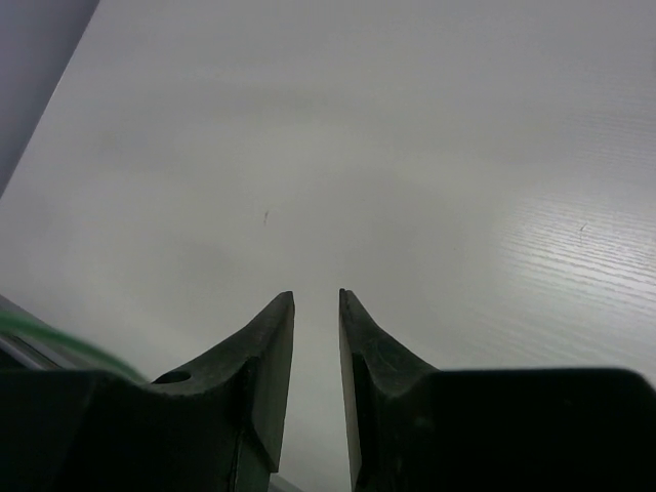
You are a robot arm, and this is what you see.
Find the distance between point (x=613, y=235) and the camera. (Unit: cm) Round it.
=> 26 cm
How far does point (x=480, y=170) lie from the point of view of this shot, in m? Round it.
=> 0.30 m
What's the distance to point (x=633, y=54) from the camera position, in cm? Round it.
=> 28 cm
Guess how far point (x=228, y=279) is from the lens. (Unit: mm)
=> 366 mm
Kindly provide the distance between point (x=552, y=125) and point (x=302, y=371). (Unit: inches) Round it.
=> 10 in
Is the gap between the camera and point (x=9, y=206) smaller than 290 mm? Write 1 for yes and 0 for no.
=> 0
